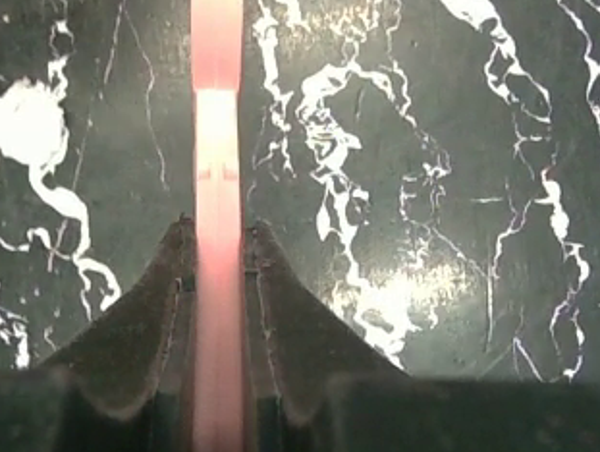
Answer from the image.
### What's the camera depth reading for the spot at pixel x=20, y=8?
about 35.4 centimeters

### Give me the range from the camera to the spot at pixel x=566, y=201.
about 38.5 centimeters

### what depth is the spot at pixel x=292, y=209 at
about 37.6 centimeters

### I want to know how far the spot at pixel x=78, y=51 is from the camera.
about 35.9 centimeters

### Depth to the spot at pixel x=508, y=182, please.
about 38.2 centimeters

### In this picture, how far from the camera is the spot at pixel x=546, y=141?
about 38.1 centimeters

### Tell me how far it is between the spot at pixel x=508, y=182 and the spot at pixel x=78, y=51.
about 22.2 centimeters

### what is distance of the spot at pixel x=529, y=369 to the camera
about 39.5 centimeters

